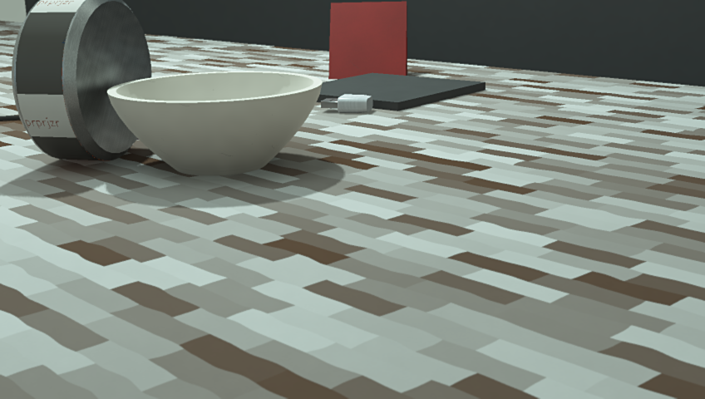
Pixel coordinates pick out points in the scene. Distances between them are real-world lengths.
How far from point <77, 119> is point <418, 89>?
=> 10.9 in
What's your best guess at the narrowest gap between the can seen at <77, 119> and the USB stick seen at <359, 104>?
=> 5.1 in
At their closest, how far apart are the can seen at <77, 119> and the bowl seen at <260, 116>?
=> 0.2 in
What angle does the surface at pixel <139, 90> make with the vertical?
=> 17°
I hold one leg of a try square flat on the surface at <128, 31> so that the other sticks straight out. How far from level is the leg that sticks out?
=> 0°
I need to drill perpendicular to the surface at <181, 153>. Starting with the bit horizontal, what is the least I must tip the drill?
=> 42°
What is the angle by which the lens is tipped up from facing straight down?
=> 75°
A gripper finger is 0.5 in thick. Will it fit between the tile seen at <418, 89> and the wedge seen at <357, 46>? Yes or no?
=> no
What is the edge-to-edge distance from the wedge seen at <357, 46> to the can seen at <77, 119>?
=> 10.3 in
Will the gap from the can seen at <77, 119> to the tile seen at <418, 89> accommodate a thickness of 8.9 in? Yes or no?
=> no
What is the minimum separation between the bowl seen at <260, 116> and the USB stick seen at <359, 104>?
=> 4.2 in
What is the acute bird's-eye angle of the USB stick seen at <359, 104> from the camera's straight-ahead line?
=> 73°
